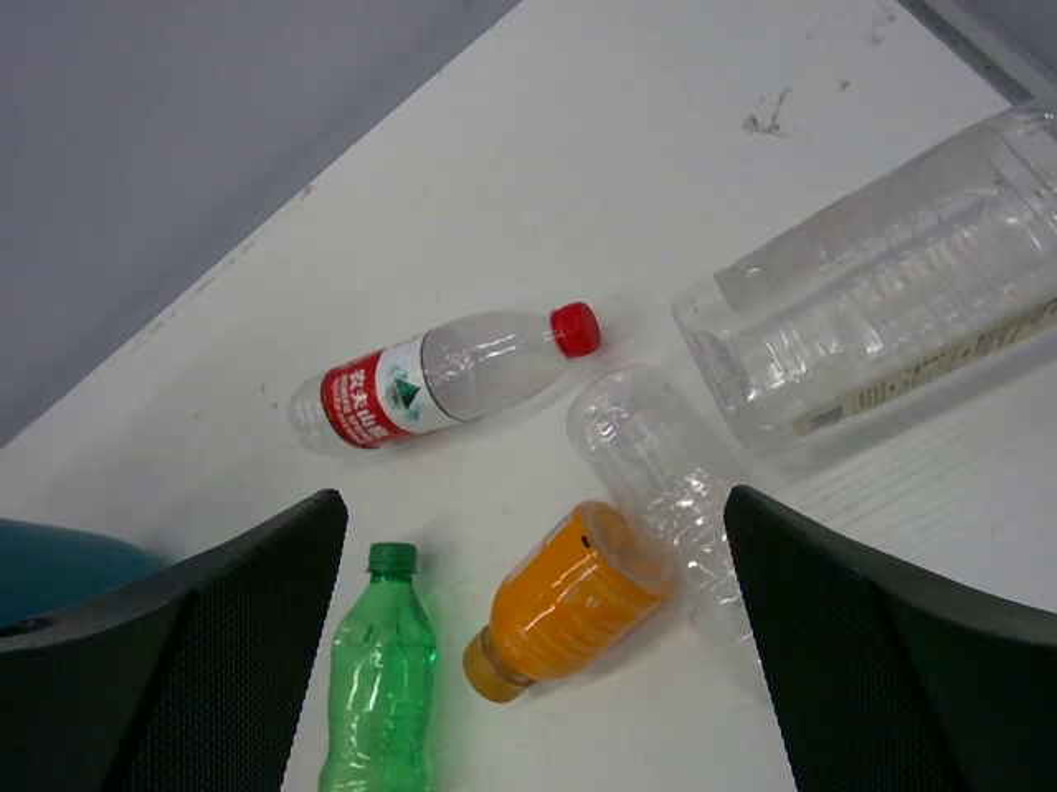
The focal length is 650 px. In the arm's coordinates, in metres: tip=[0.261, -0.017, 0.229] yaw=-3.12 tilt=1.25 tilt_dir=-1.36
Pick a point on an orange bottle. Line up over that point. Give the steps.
Orange bottle: at (562, 603)
Spot straight below the gripper: (759, 560)
Error right in the picture ≈ -0.080 m
Error up in the picture ≈ -0.021 m
Picture right, in the arm's axes = (cos(yaw), sin(yaw)) = (cos(-3.12), sin(-3.12)) = (-1.000, -0.022)
Picture up, in the arm's axes = (-sin(yaw), cos(yaw)) = (0.022, -1.000)
Move = error right * picture right + error up * picture up = -0.080 * (-1.000, -0.022) + (-0.021) * (0.022, -1.000) = (0.080, 0.023) m
New position = tip + move = (0.261, -0.017) + (0.080, 0.023) = (0.341, 0.006) m
Distance to move = sqrt(0.080^2 + 0.023^2) = 0.083 m
Lined up before the move (within 0.02 m)? 0.083 >= 0.02, so no
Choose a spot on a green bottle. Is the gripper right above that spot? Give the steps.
Green bottle: at (377, 677)
Spot straight below the gripper: (759, 560)
Error right in the picture ≈ -0.209 m
Error up in the picture ≈ -0.060 m
Picture right, in the arm's axes = (cos(yaw), sin(yaw)) = (cos(-3.12), sin(-3.12)) = (-1.000, -0.022)
Picture up, in the arm's axes = (-sin(yaw), cos(yaw)) = (0.022, -1.000)
Move = error right * picture right + error up * picture up = -0.209 * (-1.000, -0.022) + (-0.060) * (0.022, -1.000) = (0.208, 0.065) m
New position = tip + move = (0.261, -0.017) + (0.208, 0.065) = (0.469, 0.048) m
Distance to move = sqrt(0.208^2 + 0.065^2) = 0.218 m
Lined up (within 0.02 m)? 0.218 >= 0.02, so no
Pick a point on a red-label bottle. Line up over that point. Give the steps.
Red-label bottle: at (431, 377)
Spot straight below the gripper: (759, 560)
Error right in the picture ≈ -0.170 m
Error up in the picture ≈ 0.113 m
Picture right, in the arm's axes = (cos(yaw), sin(yaw)) = (cos(-3.12), sin(-3.12)) = (-1.000, -0.022)
Picture up, in the arm's axes = (-sin(yaw), cos(yaw)) = (0.022, -1.000)
Move = error right * picture right + error up * picture up = -0.170 * (-1.000, -0.022) + 0.113 * (0.022, -1.000) = (0.172, -0.109) m
New position = tip + move = (0.261, -0.017) + (0.172, -0.109) = (0.433, -0.126) m
Distance to move = sqrt(0.172^2 + (-0.109)^2) = 0.204 m
Lined up before the move (within 0.02 m)? 0.204 >= 0.02, so no
